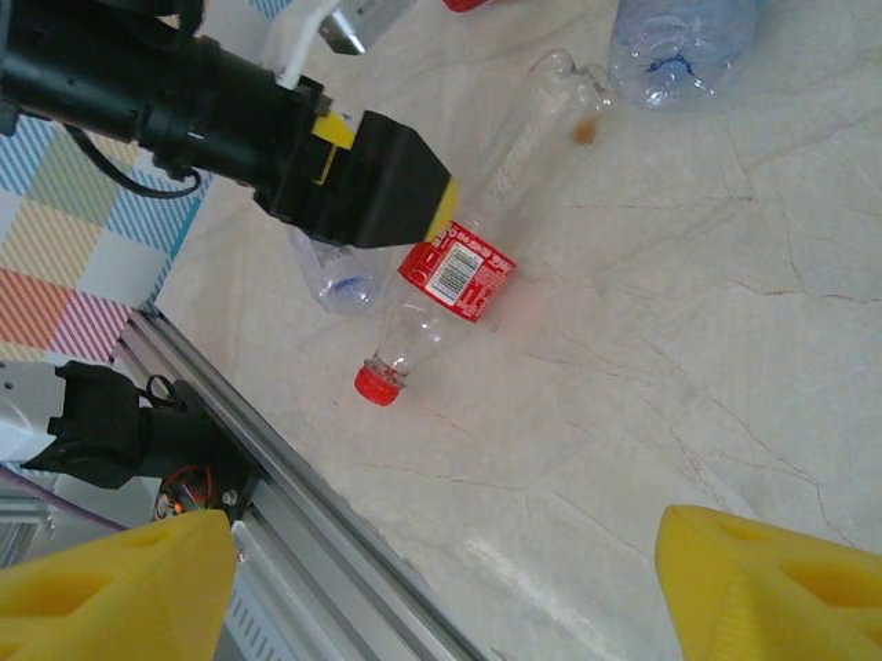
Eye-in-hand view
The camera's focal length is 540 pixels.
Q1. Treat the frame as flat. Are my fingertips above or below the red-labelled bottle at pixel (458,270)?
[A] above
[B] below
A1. [B] below

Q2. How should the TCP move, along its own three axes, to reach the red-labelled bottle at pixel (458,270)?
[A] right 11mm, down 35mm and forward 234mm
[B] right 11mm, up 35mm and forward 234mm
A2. [A] right 11mm, down 35mm and forward 234mm

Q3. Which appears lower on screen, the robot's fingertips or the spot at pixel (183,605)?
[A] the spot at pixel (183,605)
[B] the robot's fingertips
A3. [A] the spot at pixel (183,605)

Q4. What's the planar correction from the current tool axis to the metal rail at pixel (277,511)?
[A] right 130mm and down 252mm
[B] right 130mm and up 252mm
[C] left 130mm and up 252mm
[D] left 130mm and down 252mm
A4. [D] left 130mm and down 252mm

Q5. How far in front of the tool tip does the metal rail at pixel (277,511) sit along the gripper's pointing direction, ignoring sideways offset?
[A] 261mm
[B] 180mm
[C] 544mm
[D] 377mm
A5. [A] 261mm

